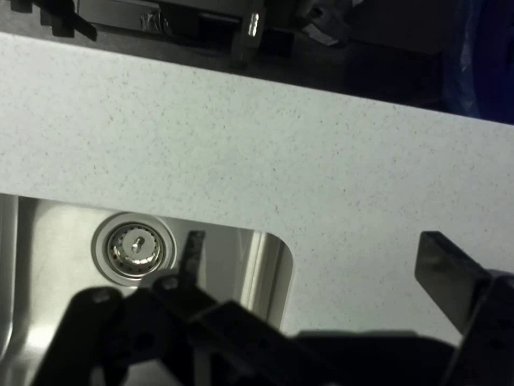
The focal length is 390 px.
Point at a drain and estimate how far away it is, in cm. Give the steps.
Location: (133, 245)
Endpoints: (96, 265), (167, 228)
Apparent size = √((167 − 96)² + (265 − 228)²) = 80 px
Real size ≈ 11.9 cm
Distance = focal length × real size / apparent size = 390 × 11.9 / 80 = 58.0 cm
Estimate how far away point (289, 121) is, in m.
0.388
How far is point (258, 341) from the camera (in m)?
0.085
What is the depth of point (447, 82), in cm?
59.3
